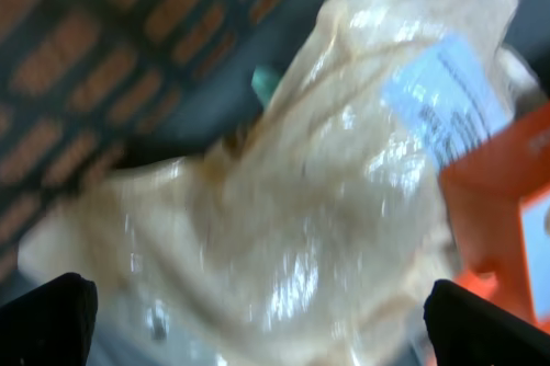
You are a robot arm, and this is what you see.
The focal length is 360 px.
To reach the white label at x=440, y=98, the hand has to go right.
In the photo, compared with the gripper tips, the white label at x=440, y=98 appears higher.
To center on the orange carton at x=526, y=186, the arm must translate right.
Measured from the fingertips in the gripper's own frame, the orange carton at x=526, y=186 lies 7.7 cm right, 2.4 cm up and 1.8 cm forward.
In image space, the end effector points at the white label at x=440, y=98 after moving up.
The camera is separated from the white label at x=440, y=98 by 12.1 cm.
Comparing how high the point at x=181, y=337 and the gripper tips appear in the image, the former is lower.
